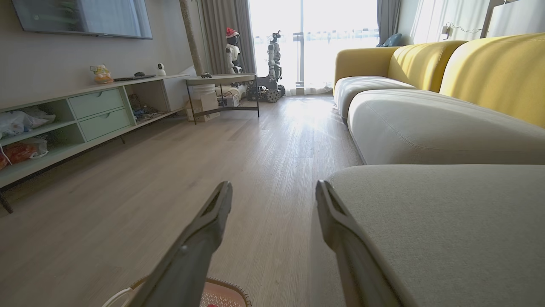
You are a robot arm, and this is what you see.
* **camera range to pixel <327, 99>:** 3078mm
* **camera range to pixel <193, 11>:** 3118mm
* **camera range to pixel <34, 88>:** 1347mm
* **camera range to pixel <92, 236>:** 843mm
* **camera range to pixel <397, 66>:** 2201mm
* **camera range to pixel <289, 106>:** 2831mm
